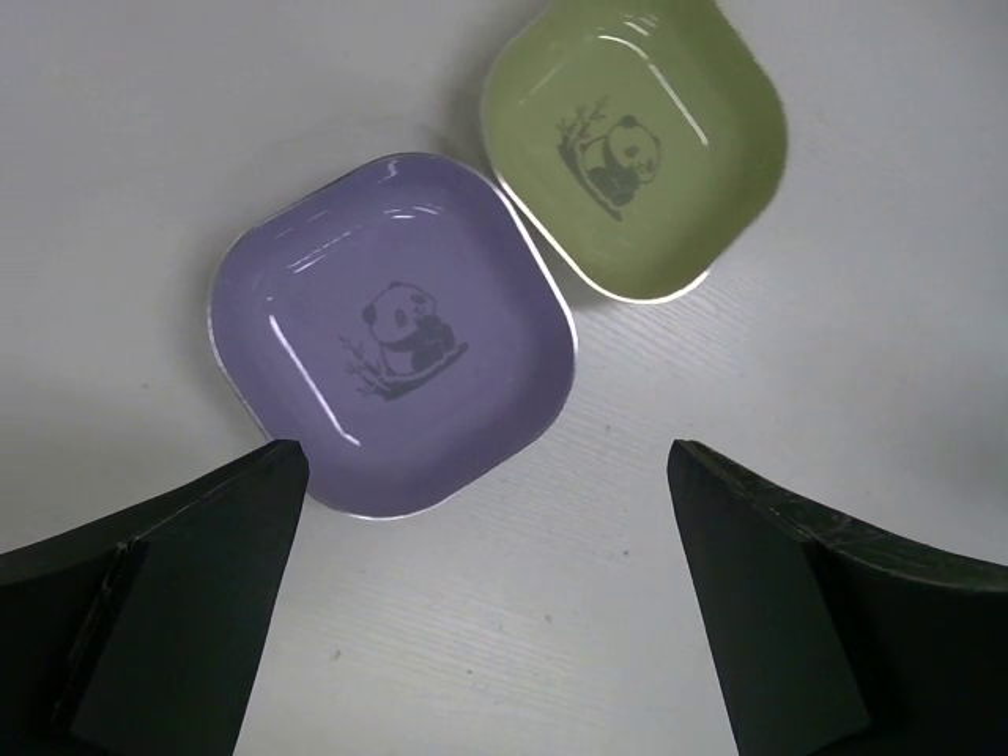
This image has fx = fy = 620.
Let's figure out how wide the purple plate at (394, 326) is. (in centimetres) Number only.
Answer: 14.3
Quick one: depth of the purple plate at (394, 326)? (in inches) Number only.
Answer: 11.6
